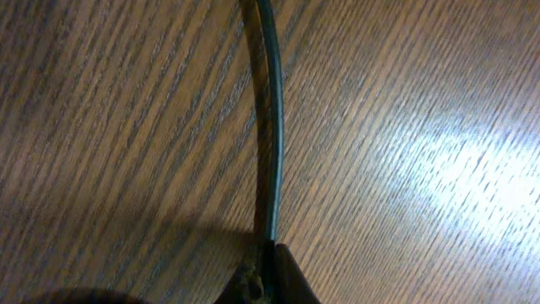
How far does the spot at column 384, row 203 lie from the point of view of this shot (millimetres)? 101 mm.
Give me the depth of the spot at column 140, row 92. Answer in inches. 3.5 in.
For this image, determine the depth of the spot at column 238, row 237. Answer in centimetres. 9.7 cm.
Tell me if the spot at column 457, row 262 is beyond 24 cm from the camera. No.
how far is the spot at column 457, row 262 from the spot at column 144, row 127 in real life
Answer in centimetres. 12.2 cm.
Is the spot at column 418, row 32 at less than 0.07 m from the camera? No.
